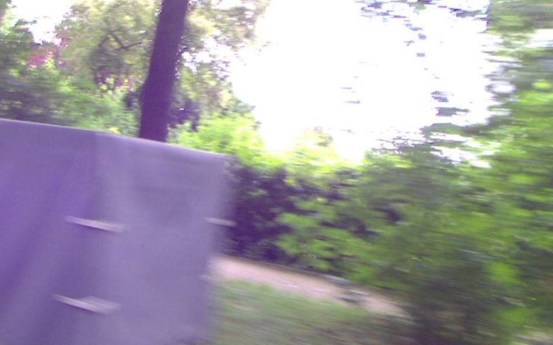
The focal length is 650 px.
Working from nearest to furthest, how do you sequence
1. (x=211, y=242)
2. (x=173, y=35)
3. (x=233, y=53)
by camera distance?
(x=211, y=242) < (x=173, y=35) < (x=233, y=53)

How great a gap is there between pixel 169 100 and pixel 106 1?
1089 cm

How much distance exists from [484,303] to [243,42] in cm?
1284

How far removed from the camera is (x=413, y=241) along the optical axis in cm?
674

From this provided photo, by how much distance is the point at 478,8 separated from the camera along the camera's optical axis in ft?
12.9

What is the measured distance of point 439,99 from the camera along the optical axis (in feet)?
20.5

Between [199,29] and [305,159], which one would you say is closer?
[305,159]

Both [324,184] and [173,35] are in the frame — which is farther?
[324,184]

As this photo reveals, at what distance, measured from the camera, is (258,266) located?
10.1m

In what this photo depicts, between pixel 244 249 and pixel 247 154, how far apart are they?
1.63 m

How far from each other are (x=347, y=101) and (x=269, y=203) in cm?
500

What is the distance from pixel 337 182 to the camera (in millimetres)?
10917

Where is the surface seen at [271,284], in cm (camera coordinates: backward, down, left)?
(-873, 140, 9)

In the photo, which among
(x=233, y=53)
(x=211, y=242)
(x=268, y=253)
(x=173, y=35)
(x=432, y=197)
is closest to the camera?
(x=211, y=242)

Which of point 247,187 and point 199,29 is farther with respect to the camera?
point 199,29

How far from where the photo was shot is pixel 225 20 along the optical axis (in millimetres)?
17161

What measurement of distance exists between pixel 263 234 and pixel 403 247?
5.25 meters

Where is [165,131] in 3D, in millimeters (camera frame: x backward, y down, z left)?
(-6977, -426, 1209)

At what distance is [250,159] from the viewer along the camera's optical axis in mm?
11830

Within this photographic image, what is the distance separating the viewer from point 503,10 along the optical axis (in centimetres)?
398

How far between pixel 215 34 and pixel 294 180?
22.5 feet

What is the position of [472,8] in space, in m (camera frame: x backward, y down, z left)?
(-4.86, -1.10, -1.32)

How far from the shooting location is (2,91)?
6.42 metres
